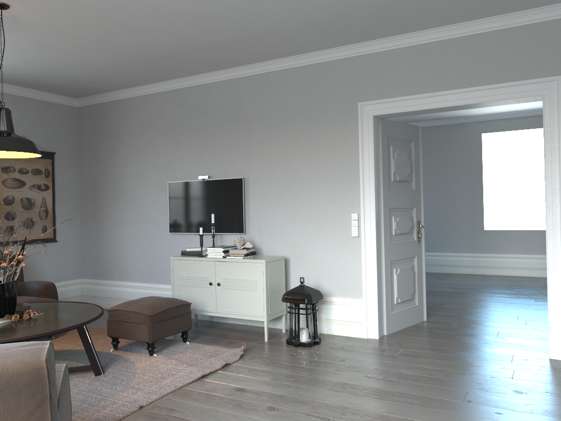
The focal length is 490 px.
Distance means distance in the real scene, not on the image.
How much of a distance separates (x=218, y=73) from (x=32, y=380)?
4240 millimetres

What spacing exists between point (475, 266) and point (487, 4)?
5681 mm

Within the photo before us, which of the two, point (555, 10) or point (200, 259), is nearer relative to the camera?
point (555, 10)

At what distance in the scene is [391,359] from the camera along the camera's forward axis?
12.8 feet

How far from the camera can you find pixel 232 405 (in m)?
3.06

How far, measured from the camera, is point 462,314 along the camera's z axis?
5385mm

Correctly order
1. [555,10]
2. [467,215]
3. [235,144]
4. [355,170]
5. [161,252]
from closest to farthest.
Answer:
[555,10] < [355,170] < [235,144] < [161,252] < [467,215]

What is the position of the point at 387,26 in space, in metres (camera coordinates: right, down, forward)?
(0.90, -1.52, 4.07)

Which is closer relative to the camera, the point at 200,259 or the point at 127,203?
the point at 200,259

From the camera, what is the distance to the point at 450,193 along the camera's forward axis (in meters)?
8.65

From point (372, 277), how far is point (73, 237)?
4065 millimetres

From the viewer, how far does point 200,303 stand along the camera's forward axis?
192 inches

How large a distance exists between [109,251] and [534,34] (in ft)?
17.1

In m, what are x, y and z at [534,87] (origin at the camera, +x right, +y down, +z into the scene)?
(2.01, -0.94, 3.84)

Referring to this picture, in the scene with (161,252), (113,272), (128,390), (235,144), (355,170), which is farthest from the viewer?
(113,272)

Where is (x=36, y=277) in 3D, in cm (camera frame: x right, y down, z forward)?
(-298, 85, 593)

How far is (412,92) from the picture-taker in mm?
4329

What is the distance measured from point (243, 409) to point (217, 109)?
3.36 metres

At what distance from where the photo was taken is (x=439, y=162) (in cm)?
874

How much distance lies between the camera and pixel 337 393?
3.21m

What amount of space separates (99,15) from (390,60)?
2.49m

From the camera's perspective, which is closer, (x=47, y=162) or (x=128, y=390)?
(x=128, y=390)

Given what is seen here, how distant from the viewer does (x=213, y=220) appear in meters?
5.02
